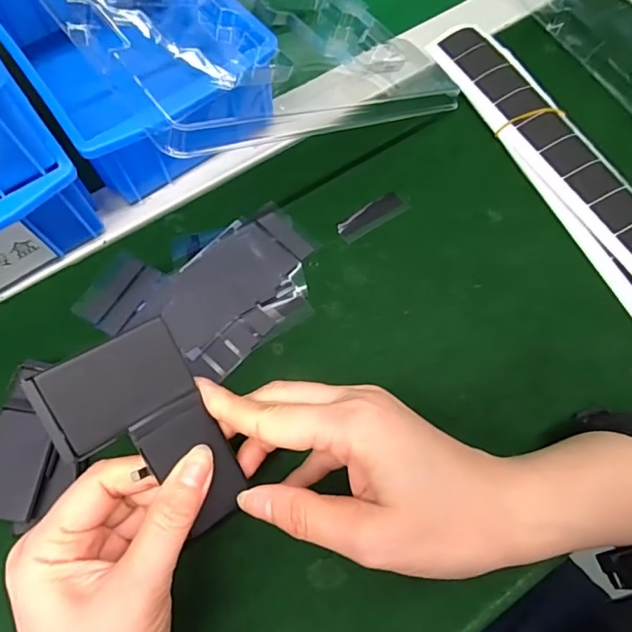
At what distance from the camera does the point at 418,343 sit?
285mm

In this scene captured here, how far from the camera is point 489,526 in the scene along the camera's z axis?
17.6 cm

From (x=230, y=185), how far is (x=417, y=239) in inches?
5.22

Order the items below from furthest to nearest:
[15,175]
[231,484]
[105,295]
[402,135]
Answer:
[402,135] > [105,295] > [15,175] > [231,484]

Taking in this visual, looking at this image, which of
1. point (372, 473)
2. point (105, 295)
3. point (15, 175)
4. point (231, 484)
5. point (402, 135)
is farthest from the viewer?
point (402, 135)

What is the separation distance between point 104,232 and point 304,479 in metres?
0.20

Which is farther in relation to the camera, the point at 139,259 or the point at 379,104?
the point at 379,104

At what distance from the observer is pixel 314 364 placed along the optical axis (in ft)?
0.93

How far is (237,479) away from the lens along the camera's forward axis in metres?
0.22

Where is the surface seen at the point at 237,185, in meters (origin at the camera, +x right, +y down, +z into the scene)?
(-0.054, -0.089, 0.328)

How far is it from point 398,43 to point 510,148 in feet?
0.40

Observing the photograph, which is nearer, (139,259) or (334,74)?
(139,259)

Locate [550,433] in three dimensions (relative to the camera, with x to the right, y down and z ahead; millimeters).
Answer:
(123, 62, 250)

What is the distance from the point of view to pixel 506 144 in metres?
0.34

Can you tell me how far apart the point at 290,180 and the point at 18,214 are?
6.49 inches

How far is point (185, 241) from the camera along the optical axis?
31.3cm

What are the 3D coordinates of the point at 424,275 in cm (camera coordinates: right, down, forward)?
(6.8, -2.5, 30.1)

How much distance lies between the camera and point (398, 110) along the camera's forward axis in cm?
35.0

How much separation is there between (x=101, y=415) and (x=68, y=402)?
0.043 ft

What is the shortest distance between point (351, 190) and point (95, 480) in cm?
23.4

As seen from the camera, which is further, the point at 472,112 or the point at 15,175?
the point at 472,112

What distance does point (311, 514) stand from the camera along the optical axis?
0.19 meters

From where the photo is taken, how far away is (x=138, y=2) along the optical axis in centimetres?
28.7
